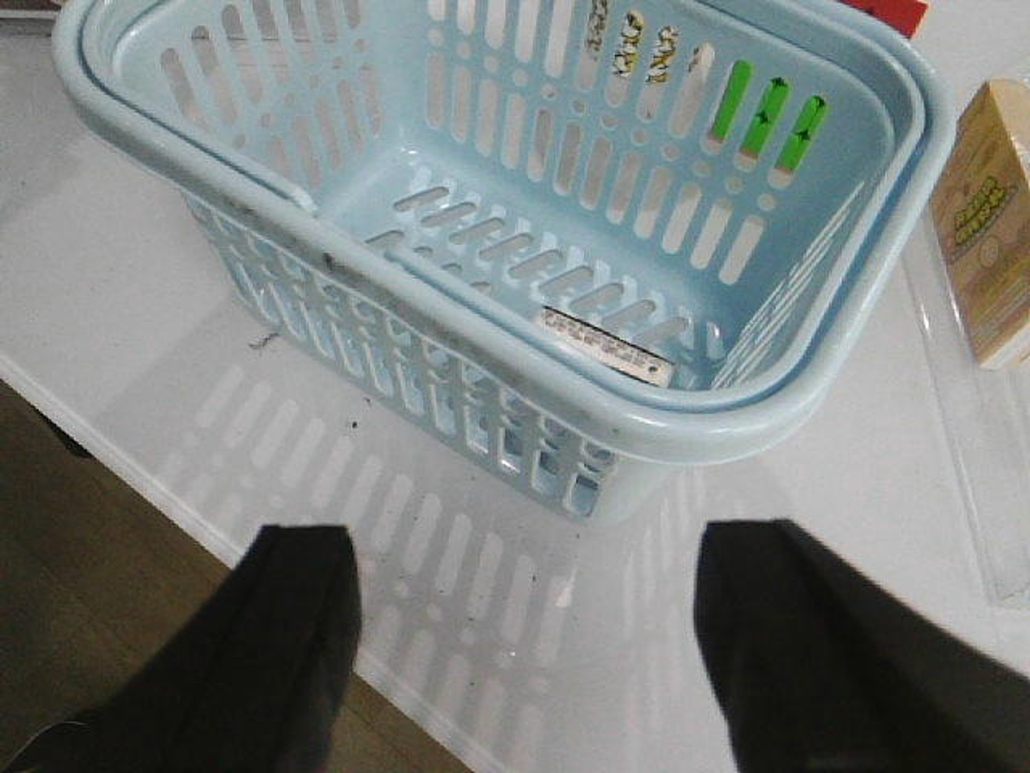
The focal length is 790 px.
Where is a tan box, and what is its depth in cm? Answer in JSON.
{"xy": [982, 197], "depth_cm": 47.2}
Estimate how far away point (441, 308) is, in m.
0.248
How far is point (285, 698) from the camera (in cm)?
7.9
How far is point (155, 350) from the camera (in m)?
0.444
